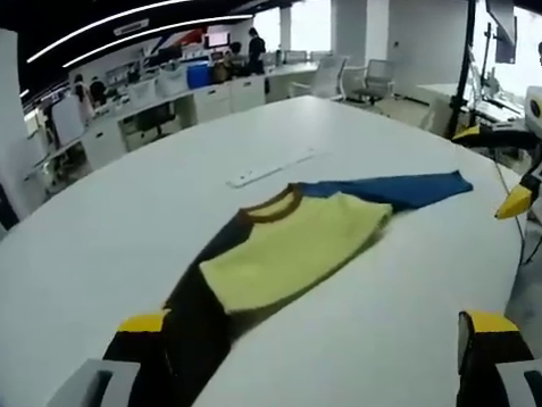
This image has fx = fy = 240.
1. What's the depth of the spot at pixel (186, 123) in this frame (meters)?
roughly 2.60 m
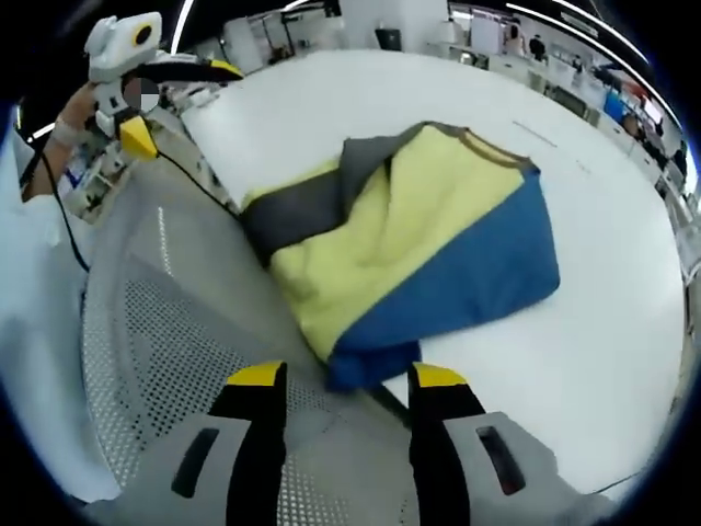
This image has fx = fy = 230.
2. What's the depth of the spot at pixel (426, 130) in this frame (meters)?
roughly 0.30 m
